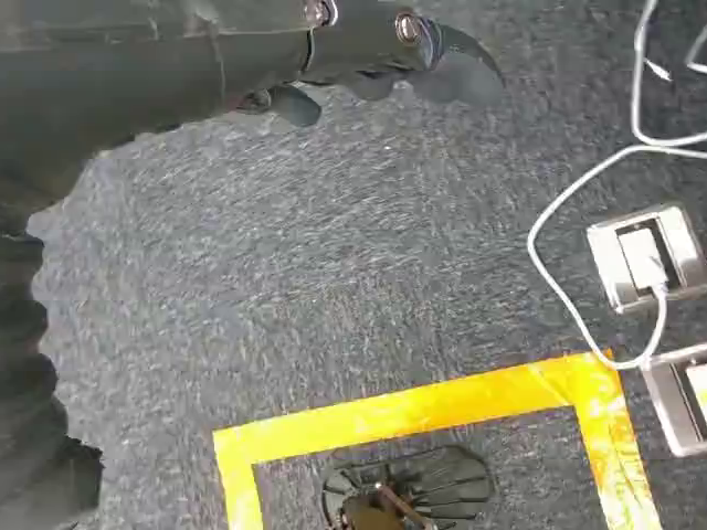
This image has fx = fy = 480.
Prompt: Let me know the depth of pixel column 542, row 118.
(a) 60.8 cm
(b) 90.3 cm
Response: (a) 60.8 cm

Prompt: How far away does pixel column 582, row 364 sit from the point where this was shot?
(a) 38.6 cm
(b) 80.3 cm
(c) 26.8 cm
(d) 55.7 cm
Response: (d) 55.7 cm

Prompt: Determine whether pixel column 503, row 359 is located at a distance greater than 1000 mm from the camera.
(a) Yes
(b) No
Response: (b) No

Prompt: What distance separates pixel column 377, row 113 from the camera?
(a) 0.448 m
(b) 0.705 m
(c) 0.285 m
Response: (b) 0.705 m

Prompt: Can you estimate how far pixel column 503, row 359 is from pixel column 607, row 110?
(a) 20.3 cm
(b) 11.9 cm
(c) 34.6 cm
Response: (c) 34.6 cm

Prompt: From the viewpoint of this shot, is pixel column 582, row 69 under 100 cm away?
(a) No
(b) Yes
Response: (b) Yes

